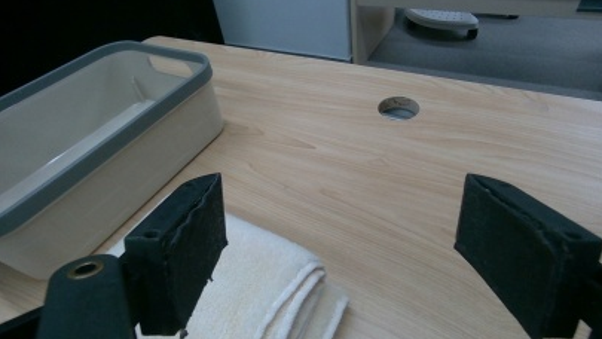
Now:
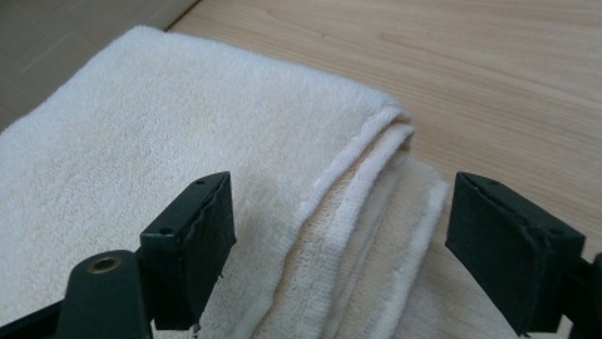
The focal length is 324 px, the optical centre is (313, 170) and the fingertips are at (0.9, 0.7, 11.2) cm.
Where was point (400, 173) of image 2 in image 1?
[319, 294]
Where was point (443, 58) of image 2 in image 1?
[357, 210]
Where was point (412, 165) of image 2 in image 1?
[328, 288]
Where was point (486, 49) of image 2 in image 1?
[383, 205]
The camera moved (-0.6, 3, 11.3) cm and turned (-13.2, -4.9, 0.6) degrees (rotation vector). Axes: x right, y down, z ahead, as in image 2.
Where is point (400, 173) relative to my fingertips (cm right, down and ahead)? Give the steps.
Same point in image 1: (319, 294)
Lens distortion: small
Without the rotation = (319, 294) rotated by (13.2, 4.9, -0.6) degrees = (347, 214)
Parallax in x = 347 − 400 = -53 px
Pixels from centre = 347 − 313 = 34 px
Depth = (focal length × move right − pixels from centre × move ahead) / parallax = (324 × (-0.6) − 34 × 11.3) / (-53) = (-194.4 − 384.2) / (-53) = -578.6 / (-53) = 10.9 cm
Right of the camera = (x − centre x) × depth / focal length = (400 − 313) × 10.9 / 324 = 2.9 cm
Down from the camera = (y − centre y) × depth / focal length = (173 − 170) × 10.9 / 324 = 0.1 cm
Offset = (right, down, depth) − fingertips = (2.9, 0.1, 10.9) − (0.9, 0.7, 11.2) = (2.0, -0.6, -0.3) cm
Between the fingers? maybe
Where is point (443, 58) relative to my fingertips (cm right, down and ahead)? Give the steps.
Same point in image 1: (357, 210)
Lens distortion: small
Without the rotation = (357, 210) rotated by (13.2, 4.9, -0.6) degrees = (386, 134)
Parallax in y = 134 − 58 = 76 px
Pixels from centre = 134 − 170 = -36 px
Depth = (focal length × move down − pixels from centre × move ahead) / parallax = (324 × 3 − (-36) × 11.3) / 76 = (972 − (-406.8)) / 76 = 1378.8 / 76 = 18.1 cm
Right of the camera = (x − centre x) × depth / focal length = (443 − 313) × 18.1 / 324 = 7.3 cm
Down from the camera = (y − centre y) × depth / focal length = (58 − 170) × 18.1 / 324 = -6.3 cm
Offset = (right, down, depth) − fingertips = (7.3, -6.3, 18.1) − (0.9, 0.7, 11.2) = (6.4, -7.0, 6.9) cm
Between the fingers? no
